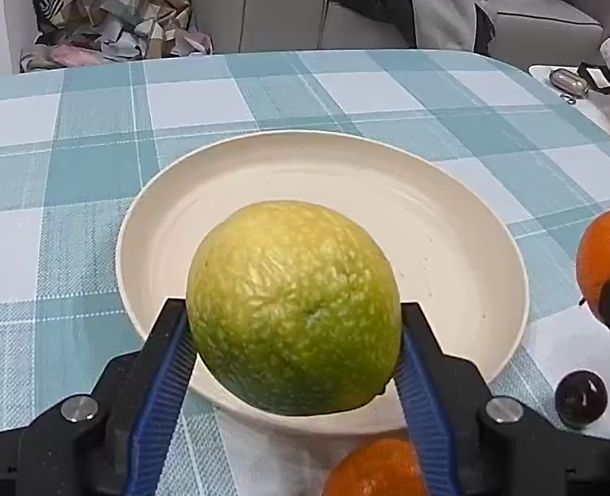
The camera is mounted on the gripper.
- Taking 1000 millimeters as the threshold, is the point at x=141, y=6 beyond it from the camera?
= Yep
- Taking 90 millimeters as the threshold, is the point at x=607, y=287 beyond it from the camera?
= Yep
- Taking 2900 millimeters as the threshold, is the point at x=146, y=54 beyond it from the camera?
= Nope
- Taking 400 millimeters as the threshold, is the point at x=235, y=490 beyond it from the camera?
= Nope
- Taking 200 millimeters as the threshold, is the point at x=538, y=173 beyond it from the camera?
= Yep
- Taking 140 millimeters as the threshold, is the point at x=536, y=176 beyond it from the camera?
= Yep
